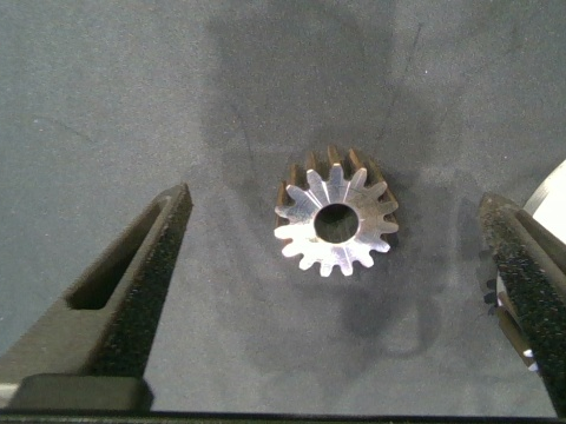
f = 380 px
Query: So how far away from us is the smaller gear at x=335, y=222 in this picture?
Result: 14.2 centimetres
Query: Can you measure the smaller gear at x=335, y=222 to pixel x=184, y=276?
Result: 7.5 centimetres
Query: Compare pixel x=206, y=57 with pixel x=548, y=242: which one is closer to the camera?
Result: pixel x=548, y=242
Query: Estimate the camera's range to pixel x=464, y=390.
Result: 19.7 centimetres
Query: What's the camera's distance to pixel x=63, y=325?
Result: 7.4 centimetres
